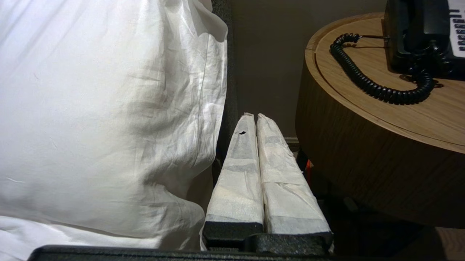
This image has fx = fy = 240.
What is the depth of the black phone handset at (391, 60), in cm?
31.6
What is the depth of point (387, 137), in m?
0.274
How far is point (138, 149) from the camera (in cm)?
22.5
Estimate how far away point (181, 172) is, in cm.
27.0
